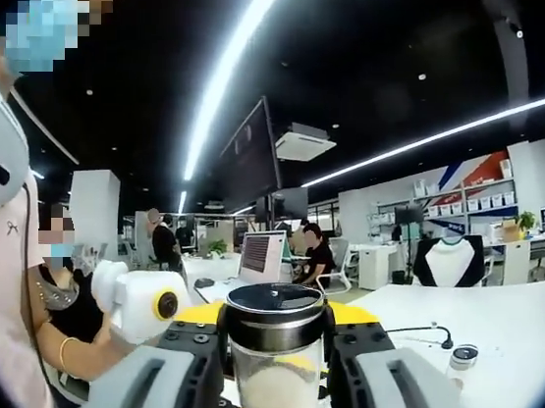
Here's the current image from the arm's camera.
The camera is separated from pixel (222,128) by 3.12 m.
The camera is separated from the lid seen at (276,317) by 0.08 m.
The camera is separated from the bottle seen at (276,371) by 0.07 m.
